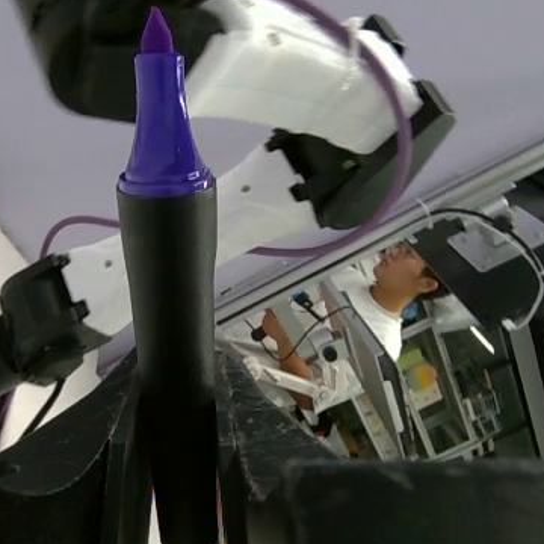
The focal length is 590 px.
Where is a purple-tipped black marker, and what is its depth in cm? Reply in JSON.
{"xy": [165, 192], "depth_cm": 8.8}
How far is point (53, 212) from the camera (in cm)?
76.4
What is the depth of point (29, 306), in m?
0.466
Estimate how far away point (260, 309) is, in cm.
85.8
